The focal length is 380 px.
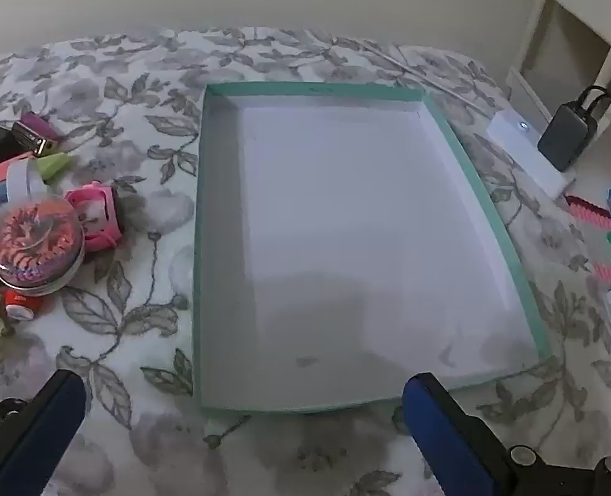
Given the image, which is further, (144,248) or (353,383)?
(144,248)

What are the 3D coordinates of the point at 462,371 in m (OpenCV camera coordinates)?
(0.109, 0.081, 0.233)

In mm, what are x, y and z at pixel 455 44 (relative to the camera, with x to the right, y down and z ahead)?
(256, -326, 524)

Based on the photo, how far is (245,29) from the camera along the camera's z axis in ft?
1.58

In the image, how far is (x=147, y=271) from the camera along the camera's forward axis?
24.7 cm

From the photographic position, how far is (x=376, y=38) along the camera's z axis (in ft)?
1.69

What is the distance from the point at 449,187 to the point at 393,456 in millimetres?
235

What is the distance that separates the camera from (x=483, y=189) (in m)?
0.30

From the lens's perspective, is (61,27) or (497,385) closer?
(497,385)

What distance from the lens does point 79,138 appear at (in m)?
0.32

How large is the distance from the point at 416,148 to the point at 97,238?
0.30m

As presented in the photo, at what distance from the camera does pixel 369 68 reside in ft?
1.47

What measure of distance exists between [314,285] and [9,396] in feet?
0.72

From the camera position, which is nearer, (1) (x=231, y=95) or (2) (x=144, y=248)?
(2) (x=144, y=248)

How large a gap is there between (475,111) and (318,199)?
27.9 cm

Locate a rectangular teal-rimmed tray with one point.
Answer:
(200, 221)

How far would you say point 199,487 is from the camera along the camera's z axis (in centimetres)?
17.4

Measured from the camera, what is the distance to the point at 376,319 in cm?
24.7
